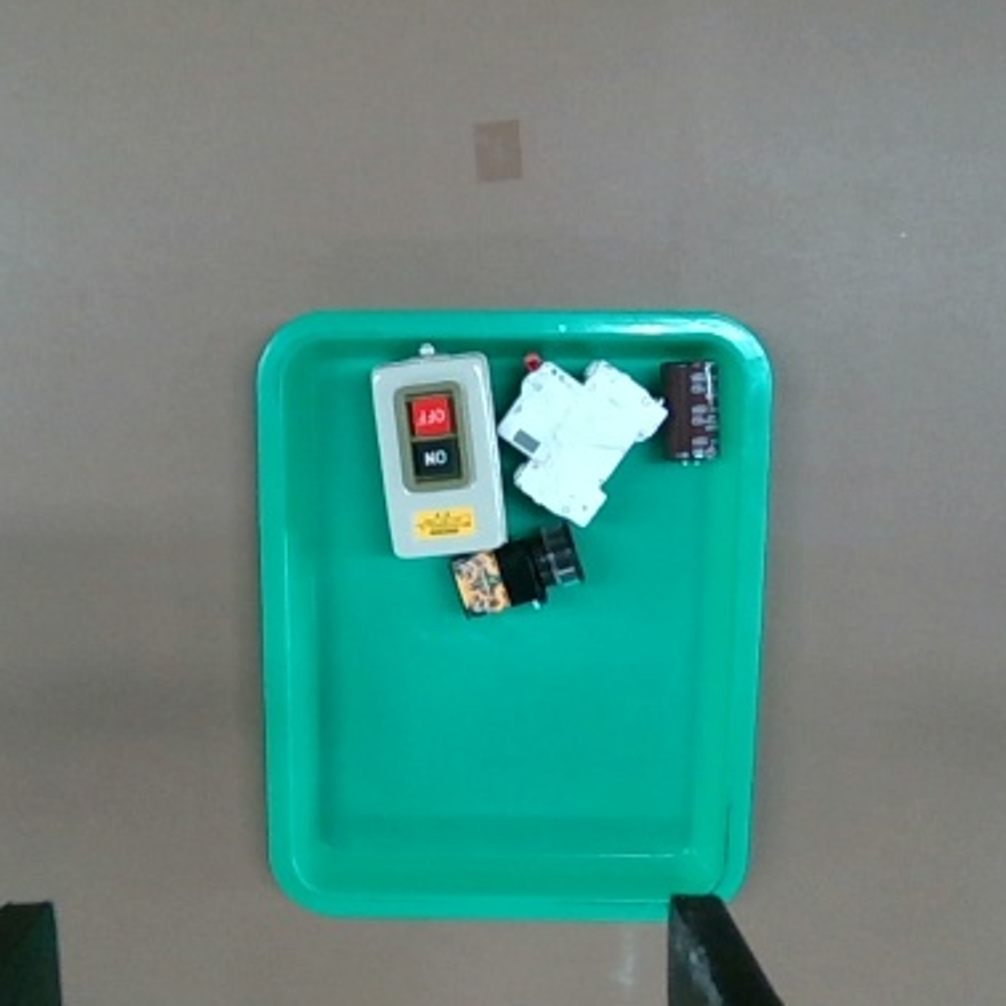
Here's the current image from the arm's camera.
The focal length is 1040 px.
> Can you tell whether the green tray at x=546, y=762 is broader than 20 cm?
yes
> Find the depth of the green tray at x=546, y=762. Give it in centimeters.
58.7
